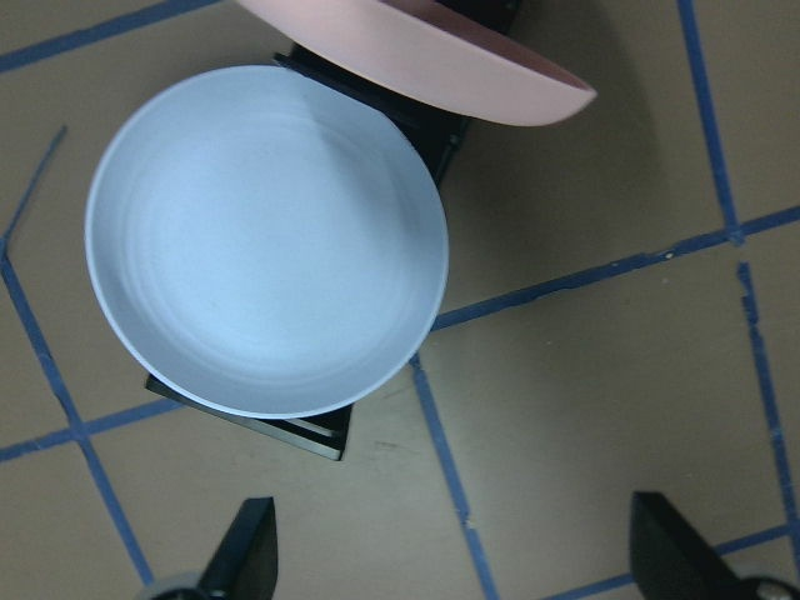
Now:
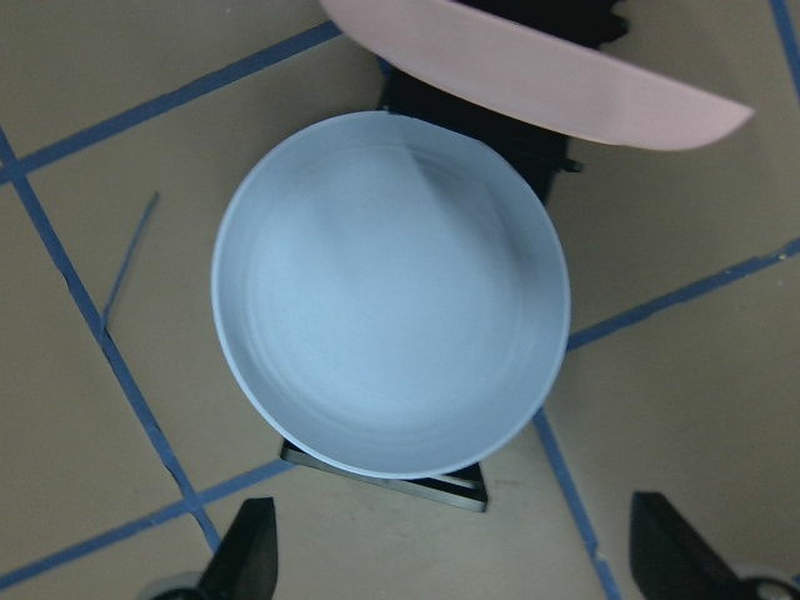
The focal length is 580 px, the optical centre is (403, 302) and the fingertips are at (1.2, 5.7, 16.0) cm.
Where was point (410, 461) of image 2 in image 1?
[273, 404]
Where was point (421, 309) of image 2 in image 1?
[307, 264]
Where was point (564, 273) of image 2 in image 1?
[445, 242]
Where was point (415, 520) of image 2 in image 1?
[294, 471]
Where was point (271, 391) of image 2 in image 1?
[142, 326]
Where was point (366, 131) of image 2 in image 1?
[266, 87]
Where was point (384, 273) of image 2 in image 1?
[272, 225]
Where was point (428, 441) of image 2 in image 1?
[296, 389]
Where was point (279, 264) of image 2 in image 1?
[165, 203]
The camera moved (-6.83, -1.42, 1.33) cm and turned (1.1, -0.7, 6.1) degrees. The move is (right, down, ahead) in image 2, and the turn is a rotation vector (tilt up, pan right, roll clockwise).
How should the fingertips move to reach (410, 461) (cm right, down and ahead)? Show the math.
Match in image 1: (273, 404)
Lens distortion: small
Corrected for the turn = (273, 404) rotated by (-1.1, 0.7, -6.1) degrees = (292, 428)
Parallax in x = 292 − 410 = -118 px
Pixels from centre = 292 − 403 = -111 px
Depth = (focal length × move right − pixels from centre × move ahead) ÷ parallax = (580 × (-6.83) − (-111) × 1.33) ÷ (-118) = (-3961.4 − (-147.63)) ÷ (-118) = -3813.77 ÷ (-118) = 32.3 cm
Right of the camera = (x − centre x) × depth ÷ focal length = (410 − 403) × 32.3 ÷ 580 = 0.4 cm
Down from the camera = (y − centre y) × depth ÷ focal length = (461 − 302) × 32.3 ÷ 580 = 8.9 cm
From the fingertips = (right, down, depth) − fingertips = (0.4, 8.9, 32.3) − (1.2, 5.7, 16.0) = (-0.8, 3.2, 16.3) cm
Would closing now pinch that exact spot? no
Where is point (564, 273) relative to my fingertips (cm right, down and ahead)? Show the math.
Match in image 1: (445, 242)
Lens distortion: small
Corrected for the turn = (445, 242) rotated by (-1.1, 0.7, -6.1) degrees = (446, 249)
Parallax in x = 446 − 564 = -118 px
Pixels from centre = 446 − 403 = 43 px
Depth = (focal length × move right − pixels from centre × move ahead) ÷ parallax = (580 × (-6.83) − 43 × 1.33) ÷ (-118) = (-3961.4 − 57.19) ÷ (-118) = -4018.59 ÷ (-118) = 34.1 cm
Right of the camera = (x − centre x) × depth ÷ focal length = (564 − 403) × 34.1 ÷ 580 = 9.5 cm
Down from the camera = (y − centre y) × depth ÷ focal length = (273 − 302) × 34.1 ÷ 580 = -1.7 cm
From the fingertips = (right, down, depth) − fingertips = (9.5, -1.7, 34.1) − (1.2, 5.7, 16.0) = (8.3, -7.4, 18.1) cm
Would closing now pinch that exact spot? no
